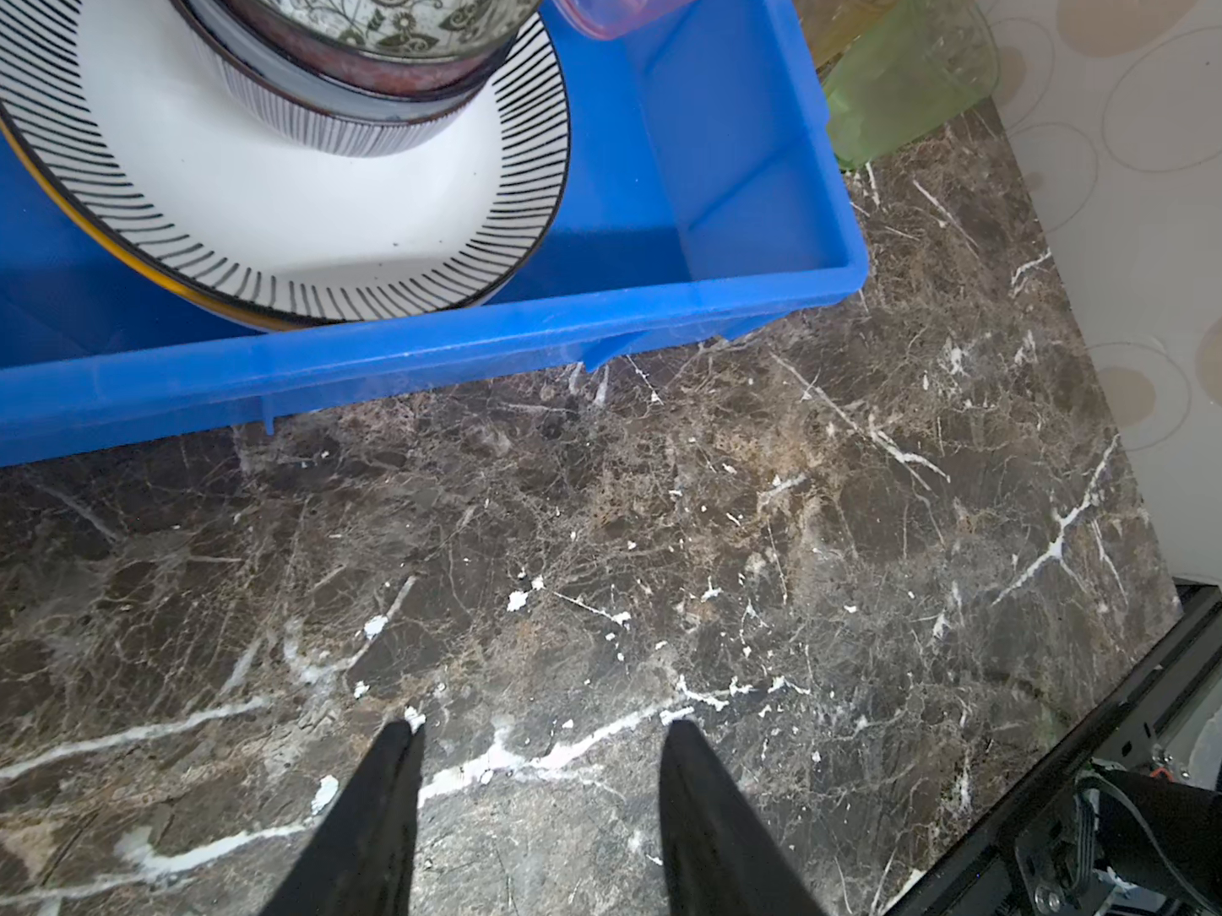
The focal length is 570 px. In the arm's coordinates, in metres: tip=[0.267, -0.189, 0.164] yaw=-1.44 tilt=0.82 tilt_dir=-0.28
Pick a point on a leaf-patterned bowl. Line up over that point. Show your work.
Leaf-patterned bowl: pixel (390, 5)
Spot straight below the gripper: (381, 666)
Offset right in the picture ≈ -0.025 m
Offset up in the picture ≈ 0.217 m
Picture right, in the arm's axes = (cos(yaw), sin(yaw)) = (cos(-1.44), sin(-1.44)) = (0.130, -0.991)
Picture up, in the arm's axes = (-sin(yaw), cos(yaw)) = (0.991, 0.130)
Move = offset right × picture right + offset up × picture up = -0.025 × (0.130, -0.991) + 0.217 × (0.991, 0.130) = (0.212, 0.053) m
New position = tip + move = (0.267, -0.189) + (0.212, 0.053) = (0.479, -0.136) m
Length of the move = √(0.212² + 0.053²) = 0.219 m
Lined up already (within 0.02 m)? 0.219 ≥ 0.02, so no
